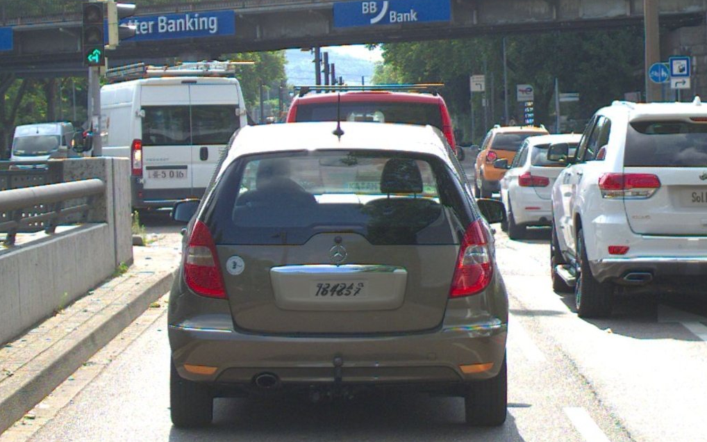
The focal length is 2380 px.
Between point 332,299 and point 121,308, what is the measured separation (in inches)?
255

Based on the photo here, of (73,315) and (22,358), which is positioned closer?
(22,358)

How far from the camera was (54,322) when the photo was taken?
17053 mm

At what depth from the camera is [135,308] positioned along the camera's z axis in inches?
727

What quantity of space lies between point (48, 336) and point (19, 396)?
347 centimetres

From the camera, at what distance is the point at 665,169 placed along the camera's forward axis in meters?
18.9

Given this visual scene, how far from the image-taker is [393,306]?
40.0ft

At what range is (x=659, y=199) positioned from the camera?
19.0m

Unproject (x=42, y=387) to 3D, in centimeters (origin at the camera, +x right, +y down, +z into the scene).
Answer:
(-174, 92, 1335)

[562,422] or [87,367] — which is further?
[87,367]

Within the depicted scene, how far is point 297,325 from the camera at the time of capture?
12.2m

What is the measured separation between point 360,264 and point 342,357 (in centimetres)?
48

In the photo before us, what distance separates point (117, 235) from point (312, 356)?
9262 mm

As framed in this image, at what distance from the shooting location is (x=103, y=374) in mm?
15105

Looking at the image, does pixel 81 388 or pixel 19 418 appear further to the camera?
pixel 81 388

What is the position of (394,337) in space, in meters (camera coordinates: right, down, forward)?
(0.21, 0.59, 12.24)

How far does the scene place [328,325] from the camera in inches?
480

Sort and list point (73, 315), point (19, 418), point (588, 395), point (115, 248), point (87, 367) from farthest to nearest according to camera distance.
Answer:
point (115, 248) → point (73, 315) → point (87, 367) → point (588, 395) → point (19, 418)

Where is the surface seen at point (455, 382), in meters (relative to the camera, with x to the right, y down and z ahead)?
(0.52, 0.82, 12.21)

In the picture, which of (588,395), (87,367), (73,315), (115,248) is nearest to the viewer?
(588,395)

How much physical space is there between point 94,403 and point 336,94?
1083cm

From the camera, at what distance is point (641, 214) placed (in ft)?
62.2

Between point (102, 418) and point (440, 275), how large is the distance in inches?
83.8
